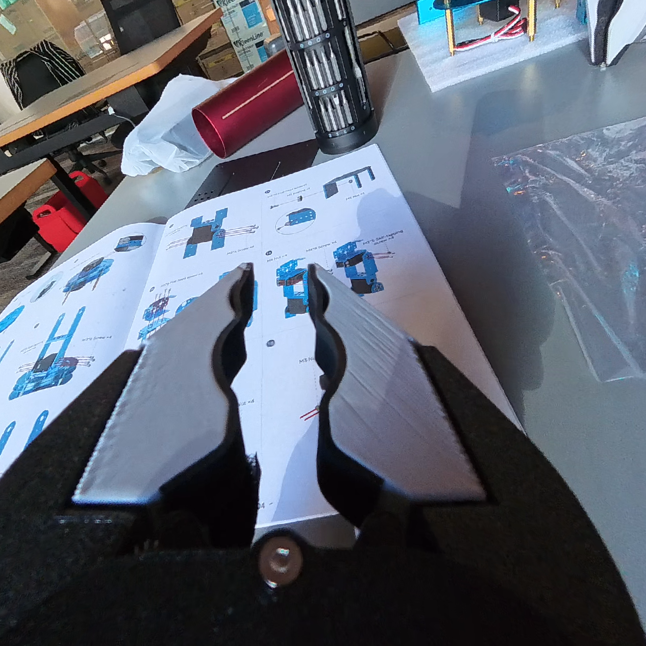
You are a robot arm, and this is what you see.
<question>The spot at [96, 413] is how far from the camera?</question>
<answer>7.4 centimetres</answer>
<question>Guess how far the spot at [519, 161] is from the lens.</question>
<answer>26.2 centimetres</answer>
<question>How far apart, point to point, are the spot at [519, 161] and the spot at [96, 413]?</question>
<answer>28.0 centimetres</answer>
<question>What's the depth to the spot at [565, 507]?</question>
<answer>6.7 centimetres</answer>
